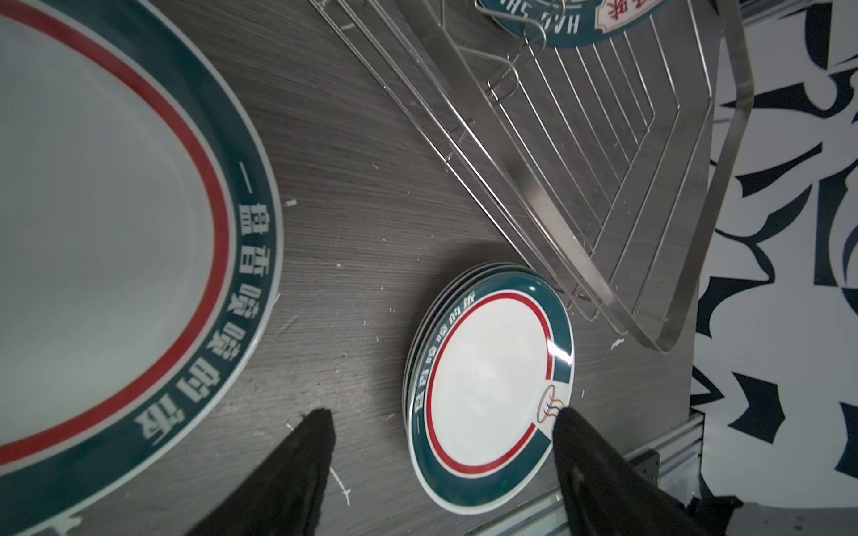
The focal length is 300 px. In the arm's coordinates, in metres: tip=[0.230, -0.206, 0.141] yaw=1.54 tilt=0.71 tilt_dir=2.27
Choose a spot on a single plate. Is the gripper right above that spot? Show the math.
Single plate: at (93, 209)
Going straight down, the gripper lands at: (331, 333)
Error right in the image ~ -0.102 m
Error up in the image ~ 0.069 m
Image right, in the arm's axes = (cos(yaw), sin(yaw)) = (cos(1.54), sin(1.54)) = (0.031, 1.000)
Image up, in the arm's axes = (-sin(yaw), cos(yaw)) = (-1.000, 0.031)
Move = error right * image right + error up * image up = -0.102 * (0.031, 1.000) + 0.069 * (-1.000, 0.031) = (-0.072, -0.100) m
Goal = tip + move = (0.230, -0.206) + (-0.072, -0.100) = (0.158, -0.306) m
Distance to move = sqrt((-0.072)**2 + (-0.100)**2) = 0.123 m
Lined up (within 0.02 m)? 0.123 >= 0.02, so no
